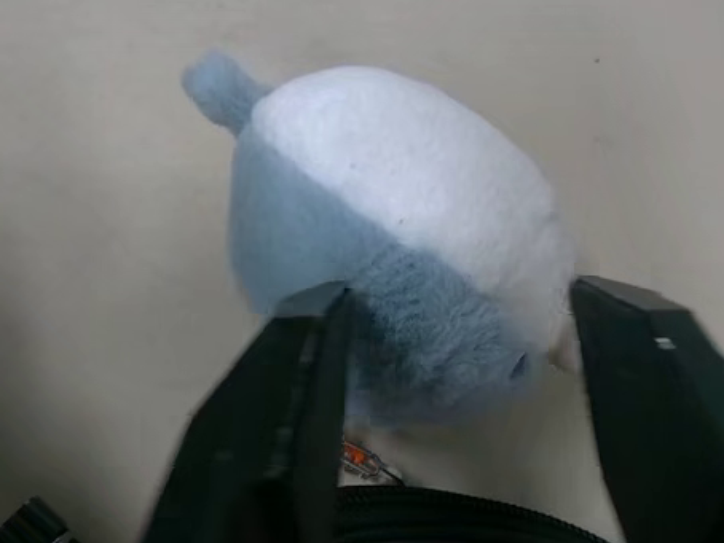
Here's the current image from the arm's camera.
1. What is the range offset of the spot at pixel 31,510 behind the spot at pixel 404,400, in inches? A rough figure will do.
1 inch
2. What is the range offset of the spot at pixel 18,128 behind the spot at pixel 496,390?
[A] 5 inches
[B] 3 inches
B
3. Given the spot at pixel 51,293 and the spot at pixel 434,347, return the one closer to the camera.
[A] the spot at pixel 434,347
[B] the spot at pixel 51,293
A
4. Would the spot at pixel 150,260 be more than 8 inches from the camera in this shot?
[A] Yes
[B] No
B
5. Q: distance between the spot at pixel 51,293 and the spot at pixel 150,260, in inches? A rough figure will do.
1 inch
